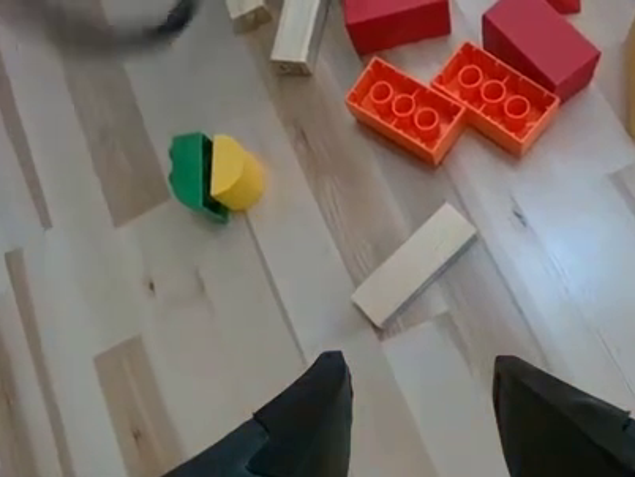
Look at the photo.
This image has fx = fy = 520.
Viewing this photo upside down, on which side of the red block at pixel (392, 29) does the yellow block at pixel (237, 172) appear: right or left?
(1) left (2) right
2
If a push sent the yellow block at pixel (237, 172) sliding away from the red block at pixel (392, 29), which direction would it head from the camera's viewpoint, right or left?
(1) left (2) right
1
